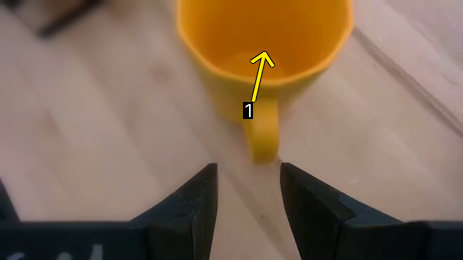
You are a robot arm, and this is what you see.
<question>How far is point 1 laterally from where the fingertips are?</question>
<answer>Roughly 0.7 inches right for point 1.</answer>
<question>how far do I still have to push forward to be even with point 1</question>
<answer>That'd be 4.5 inches.</answer>
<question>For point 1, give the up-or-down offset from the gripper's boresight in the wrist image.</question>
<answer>Looks like 1.9 inches up.</answer>
